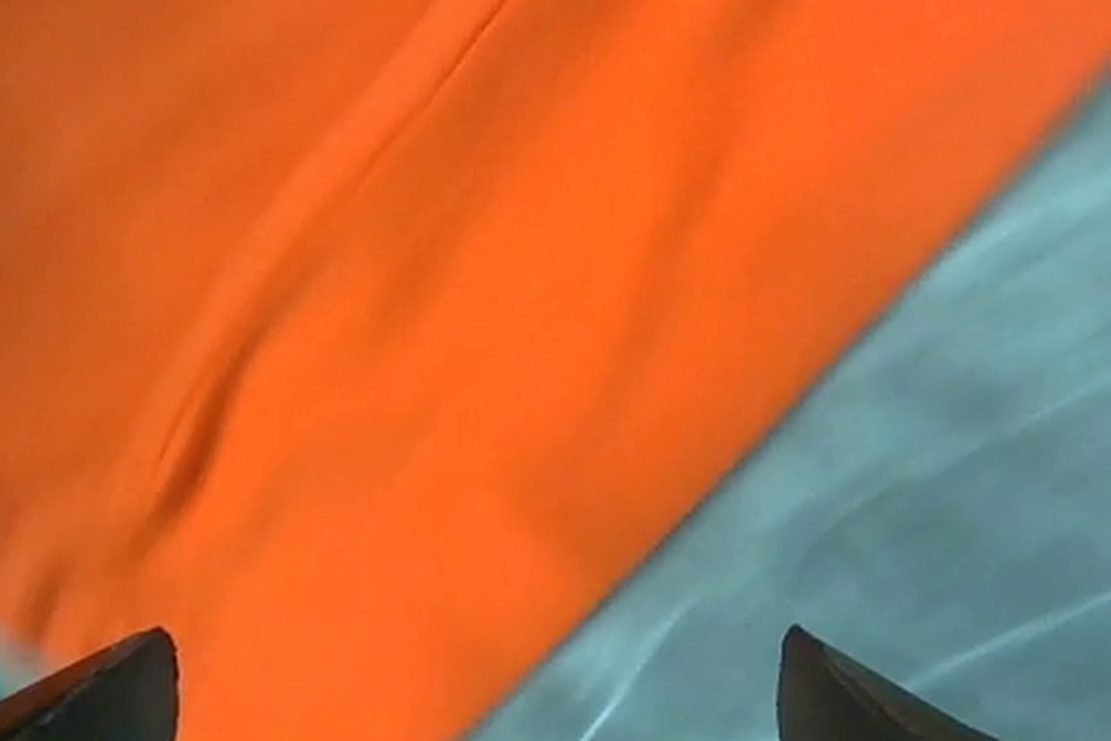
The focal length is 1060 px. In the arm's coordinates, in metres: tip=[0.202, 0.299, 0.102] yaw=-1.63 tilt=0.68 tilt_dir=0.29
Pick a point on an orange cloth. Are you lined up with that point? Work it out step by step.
Orange cloth: at (435, 292)
Spot straight below the gripper: (594, 522)
Error right in the picture ≈ -0.035 m
Error up in the picture ≈ 0.049 m
Picture right, in the arm's axes = (cos(yaw), sin(yaw)) = (cos(-1.63), sin(-1.63)) = (-0.059, -0.998)
Picture up, in the arm's axes = (-sin(yaw), cos(yaw)) = (0.998, -0.059)
Move = error right · picture right + error up · picture up = -0.035 · (-0.059, -0.998) + 0.049 · (0.998, -0.059) = (0.051, 0.032) m
New position = tip + move = (0.202, 0.299) + (0.051, 0.032) = (0.253, 0.331) m
Distance to move = √(0.051² + 0.032²) = 0.060 m
Lined up (within 0.02 m)? 0.060 ≥ 0.02, so no
